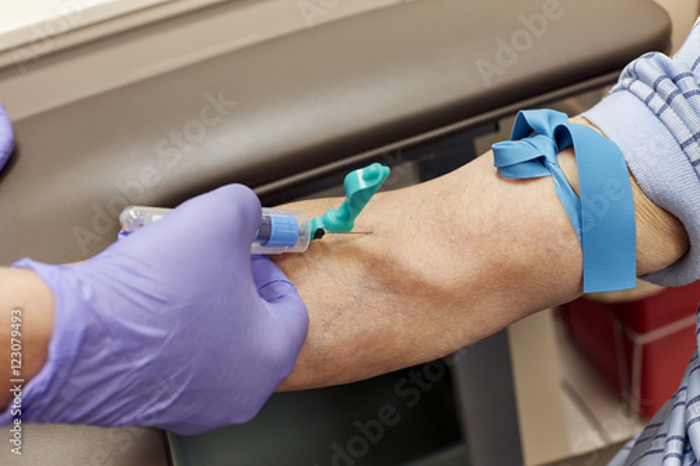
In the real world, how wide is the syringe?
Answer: 2.2 cm.
